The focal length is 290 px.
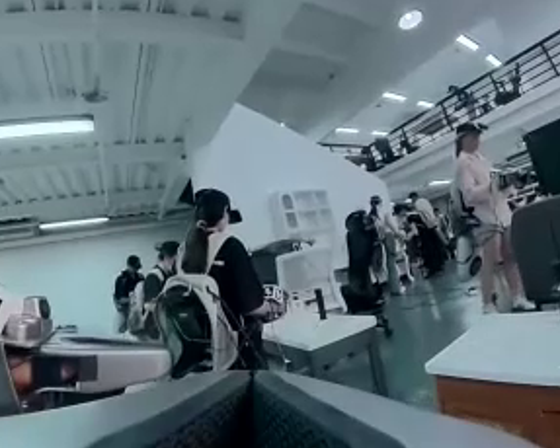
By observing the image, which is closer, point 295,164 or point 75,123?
point 75,123

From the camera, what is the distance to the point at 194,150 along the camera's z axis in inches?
132.80

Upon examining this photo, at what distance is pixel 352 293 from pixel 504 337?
1830 mm

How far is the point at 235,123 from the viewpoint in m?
4.368

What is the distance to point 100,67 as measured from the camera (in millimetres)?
1955

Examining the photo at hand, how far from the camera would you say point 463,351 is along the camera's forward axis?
2.445ft

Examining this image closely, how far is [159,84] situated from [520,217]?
2.785 metres

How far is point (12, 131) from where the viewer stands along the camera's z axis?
1.814 metres

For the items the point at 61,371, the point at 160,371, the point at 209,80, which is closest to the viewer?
the point at 61,371

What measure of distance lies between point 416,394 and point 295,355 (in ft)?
2.410

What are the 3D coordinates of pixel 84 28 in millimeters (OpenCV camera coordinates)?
(-1172, -1224, 1397)

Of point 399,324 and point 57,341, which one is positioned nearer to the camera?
point 57,341

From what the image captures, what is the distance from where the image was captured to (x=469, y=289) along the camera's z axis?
3.286 meters

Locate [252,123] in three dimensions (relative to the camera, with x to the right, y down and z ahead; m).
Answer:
(-0.422, -1.613, 4.581)

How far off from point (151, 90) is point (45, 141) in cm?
148.1

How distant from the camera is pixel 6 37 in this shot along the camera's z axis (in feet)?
3.836

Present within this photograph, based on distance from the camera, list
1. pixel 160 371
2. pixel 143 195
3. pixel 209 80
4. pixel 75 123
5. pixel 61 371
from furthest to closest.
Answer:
1. pixel 143 195
2. pixel 209 80
3. pixel 75 123
4. pixel 160 371
5. pixel 61 371

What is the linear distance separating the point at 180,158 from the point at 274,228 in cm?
160.9

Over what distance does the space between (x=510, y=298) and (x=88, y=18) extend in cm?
373.5

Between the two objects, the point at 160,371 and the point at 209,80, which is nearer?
the point at 160,371

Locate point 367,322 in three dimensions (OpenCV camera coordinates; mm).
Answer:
(434, 479, 1389)

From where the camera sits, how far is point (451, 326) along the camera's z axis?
228.3cm

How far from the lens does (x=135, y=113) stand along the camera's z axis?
275.2cm
